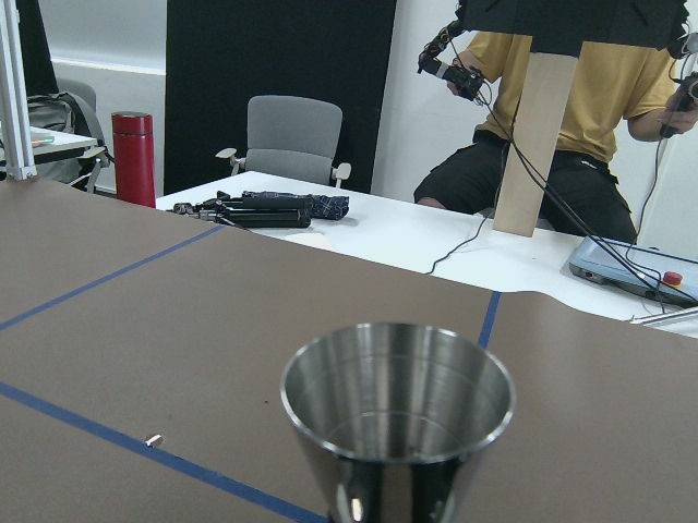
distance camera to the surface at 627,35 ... 0.991 m
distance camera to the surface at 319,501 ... 0.317 m
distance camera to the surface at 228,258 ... 0.648 m
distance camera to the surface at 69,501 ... 0.299 m
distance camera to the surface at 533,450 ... 0.377 m
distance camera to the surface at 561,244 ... 1.154 m
